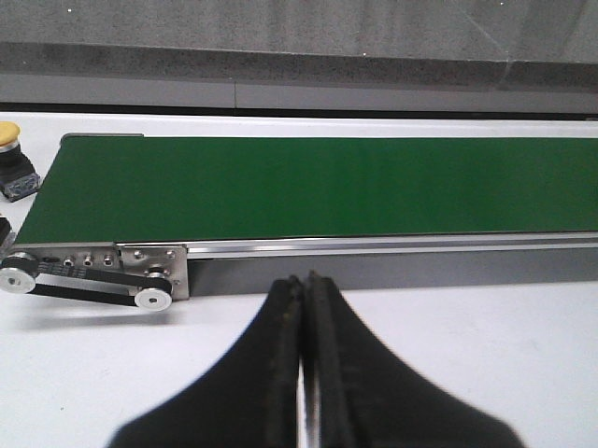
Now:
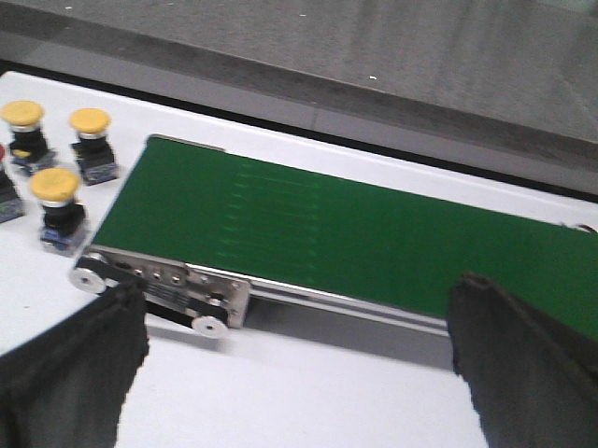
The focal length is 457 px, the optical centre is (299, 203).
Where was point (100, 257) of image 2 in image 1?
[25, 255]
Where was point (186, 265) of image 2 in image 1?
[117, 244]
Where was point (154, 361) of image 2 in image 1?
[104, 347]
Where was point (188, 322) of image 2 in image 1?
[130, 301]
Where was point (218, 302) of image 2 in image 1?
[157, 274]
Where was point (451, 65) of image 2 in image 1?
[357, 20]
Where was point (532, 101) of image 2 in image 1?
[437, 37]
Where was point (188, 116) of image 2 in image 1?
[107, 118]
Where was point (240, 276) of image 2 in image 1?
[176, 243]
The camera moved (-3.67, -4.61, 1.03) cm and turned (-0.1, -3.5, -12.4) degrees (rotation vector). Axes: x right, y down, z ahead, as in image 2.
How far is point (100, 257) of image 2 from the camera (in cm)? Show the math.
Match in image 1: (25, 255)
Lens distortion: small
With the camera's turn undone = (25, 255) rotated by (0.1, 3.5, 12.4) degrees = (57, 197)
Parallax in y = 197 - 257 = -60 px
Pixels from centre = 197 - 203 = -6 px
Depth = (focal length * move down - pixels from centre * move ahead) / parallax = (457 * (-4.61) - (-6) * 1.03) / (-60) = (-2106.77 - (-6.18)) / (-60) = -2100.59 / (-60) = 35.0 cm
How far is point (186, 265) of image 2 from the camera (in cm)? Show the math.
Match in image 1: (117, 244)
Lens distortion: small
With the camera's turn undone = (117, 244) rotated by (0.1, 3.5, 12.4) degrees = (144, 206)
Parallax in y = 206 - 265 = -59 px
Pixels from centre = 206 - 203 = 3 px
Depth = (focal length * move down - pixels from centre * move ahead) / parallax = (457 * (-4.61) - 3 * 1.03) / (-59) = (-2106.77 - 3.09) / (-59) = -2109.86 / (-59) = 35.8 cm
